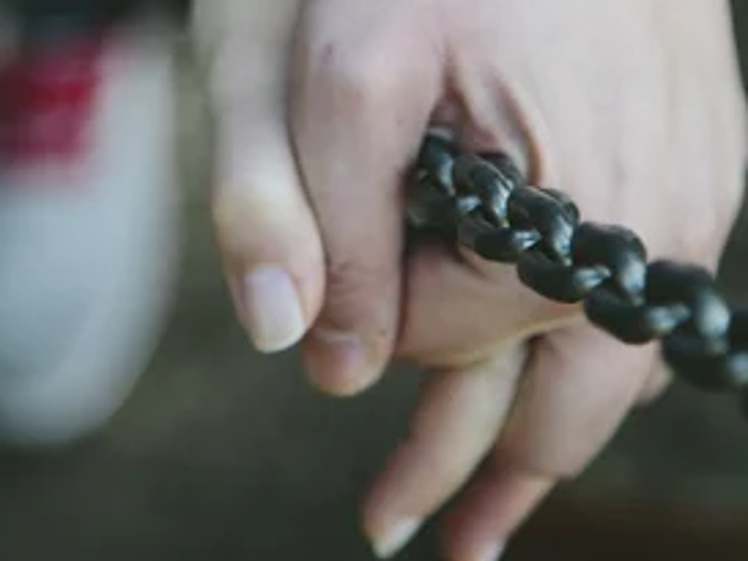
Q1. How much deeper does the white sneaker at (53, 233) sit in the image than point (368, 146), in cm? Leave out the unit.
A1. 64.9

Q2. What is the distance between the camera and point (683, 181), in cm? Leave out the unit.
A2. 61.6

Q3. From the camera, how far is point (505, 327), in cm? Leave out the unit.
A3. 61.4

